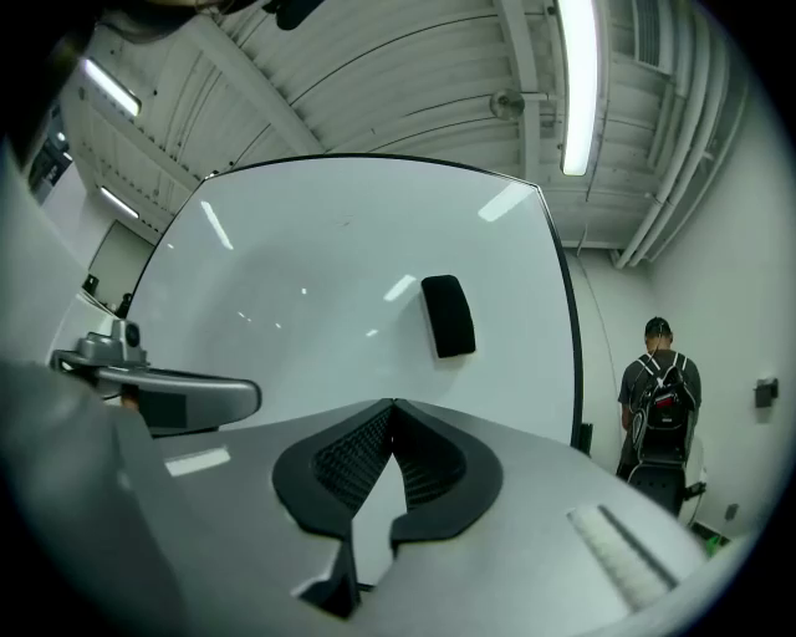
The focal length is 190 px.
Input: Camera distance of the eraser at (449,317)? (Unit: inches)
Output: 9.6
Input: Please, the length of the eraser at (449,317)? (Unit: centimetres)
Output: 11.2
